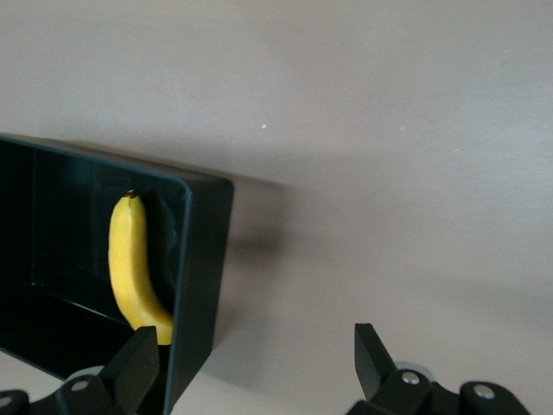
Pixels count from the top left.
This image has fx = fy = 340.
1. Is the point at column 292, row 396 nearer the camera than the point at column 498, row 309, or is it the reverse?
It looks like the point at column 498, row 309 is nearer.
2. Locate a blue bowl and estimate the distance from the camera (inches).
The camera can't see the blue bowl from here.
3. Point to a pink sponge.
I don't see any pink sponge in this image.
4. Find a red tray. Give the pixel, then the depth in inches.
I'd need a view that shows the red tray, and this one doesn't.
5. Distance of the point at column 422, row 138 from the lens?
Around 11.7 inches.
